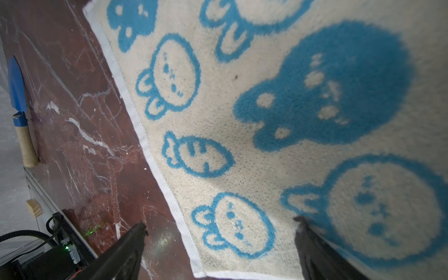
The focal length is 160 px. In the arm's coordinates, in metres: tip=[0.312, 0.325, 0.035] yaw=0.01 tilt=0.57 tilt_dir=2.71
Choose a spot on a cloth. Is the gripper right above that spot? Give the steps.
Cloth: pixel (287, 101)
Spot straight below the gripper: (234, 206)
Offset right in the image ≈ 0.031 m
Offset up in the image ≈ 0.070 m
Image right, in the arm's axes = (cos(yaw), sin(yaw)) = (cos(0.01), sin(0.01)) = (1.000, 0.010)
Image up, in the arm's axes = (-sin(yaw), cos(yaw)) = (-0.010, 1.000)
Move = offset right * image right + offset up * image up = 0.031 * (1.000, 0.010) + 0.070 * (-0.010, 1.000) = (0.030, 0.070) m
New position = tip + move = (0.312, 0.325) + (0.030, 0.070) = (0.342, 0.395) m
Length of the move = sqrt(0.030^2 + 0.070^2) = 0.076 m
Lined up (within 0.02 m)? 0.076 >= 0.02, so no
